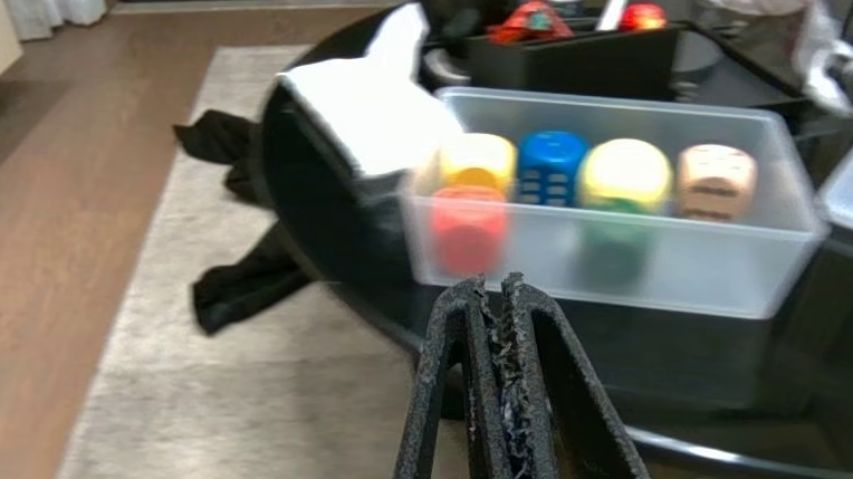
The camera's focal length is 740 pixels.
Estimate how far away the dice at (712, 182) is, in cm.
51.9
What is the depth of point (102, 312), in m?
1.129
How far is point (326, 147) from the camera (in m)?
0.659
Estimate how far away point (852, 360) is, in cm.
46.8
